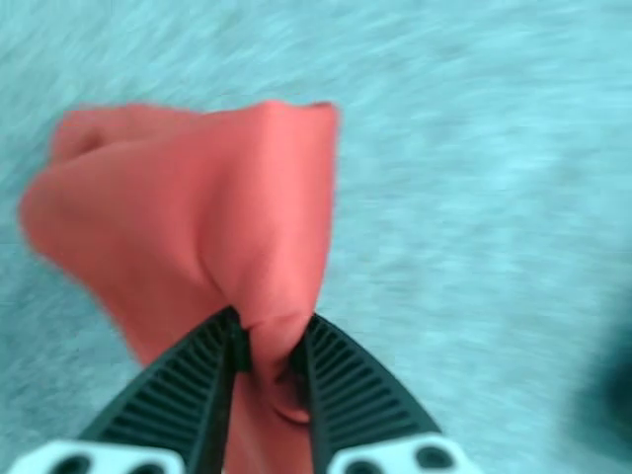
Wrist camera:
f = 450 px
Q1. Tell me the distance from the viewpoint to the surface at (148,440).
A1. Approximately 0.080 m.

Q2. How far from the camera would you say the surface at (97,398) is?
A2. 0.250 m, roughly.

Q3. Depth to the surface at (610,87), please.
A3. Around 0.205 m.

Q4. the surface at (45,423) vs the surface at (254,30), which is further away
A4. The surface at (45,423) lies farther out.

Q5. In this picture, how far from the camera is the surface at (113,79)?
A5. The depth is 0.231 m.

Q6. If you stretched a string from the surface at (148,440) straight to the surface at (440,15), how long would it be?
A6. About 0.210 m, straight-line.

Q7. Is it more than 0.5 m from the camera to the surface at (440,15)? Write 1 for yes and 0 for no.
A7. 0

